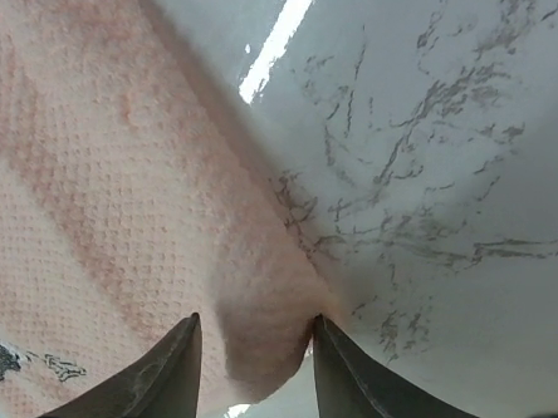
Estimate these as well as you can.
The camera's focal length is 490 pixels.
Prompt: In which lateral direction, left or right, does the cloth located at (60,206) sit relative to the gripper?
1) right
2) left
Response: 2) left

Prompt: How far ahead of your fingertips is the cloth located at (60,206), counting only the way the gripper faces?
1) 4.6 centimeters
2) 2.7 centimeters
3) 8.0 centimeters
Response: 1) 4.6 centimeters

